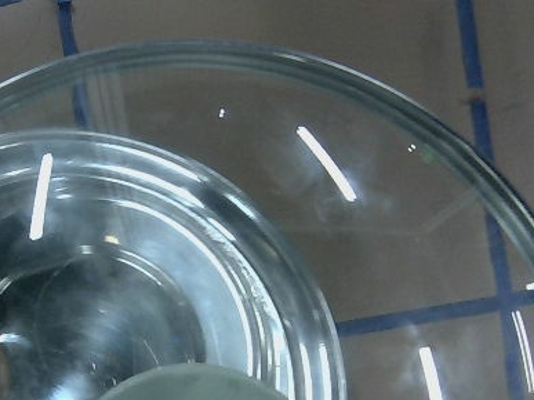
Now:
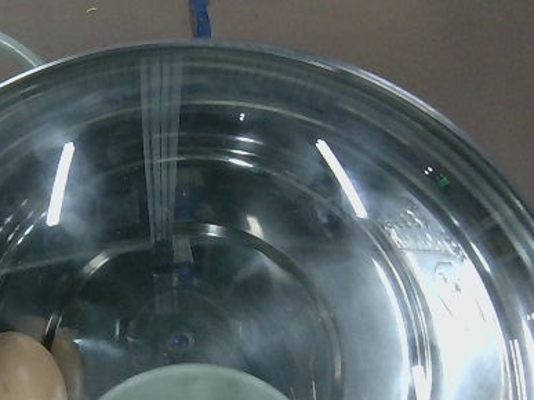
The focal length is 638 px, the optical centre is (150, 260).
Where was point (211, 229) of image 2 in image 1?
[89, 248]
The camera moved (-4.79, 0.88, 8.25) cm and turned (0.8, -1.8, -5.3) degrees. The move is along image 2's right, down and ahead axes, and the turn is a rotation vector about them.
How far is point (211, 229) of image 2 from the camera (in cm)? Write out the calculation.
Same point in image 1: (89, 248)
Lens distortion: small
With the camera's turn undone = (89, 248) rotated by (-0.8, 1.8, 5.3) degrees = (110, 252)
Parallax in x = 110 - 211 = -101 px
Pixels from centre = 110 - 150 = -40 px
Depth = (focal length * move right - pixels from centre * move ahead) / parallax = (638 * (-4.79) - (-40) * 8.25) / (-101) = (-3056.02 - (-330)) / (-101) = -2726.02 / (-101) = 27.0 cm
